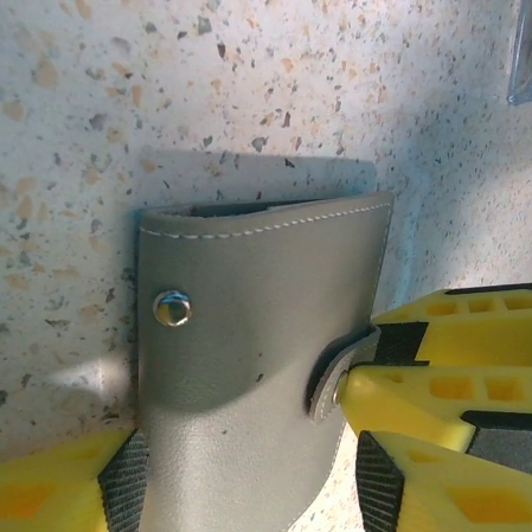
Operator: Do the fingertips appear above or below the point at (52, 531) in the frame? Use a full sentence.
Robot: The fingertips appear above the point at (52, 531) in the frame.
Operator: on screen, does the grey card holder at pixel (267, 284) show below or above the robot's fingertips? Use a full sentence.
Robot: The grey card holder at pixel (267, 284) appears above the robot's fingertips in the picture.
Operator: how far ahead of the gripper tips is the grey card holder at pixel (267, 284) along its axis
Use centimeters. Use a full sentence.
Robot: Looking down the gripper's axis, the fingertips are behind the grey card holder at pixel (267, 284) by 1.6cm.
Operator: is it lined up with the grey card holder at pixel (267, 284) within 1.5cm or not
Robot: no
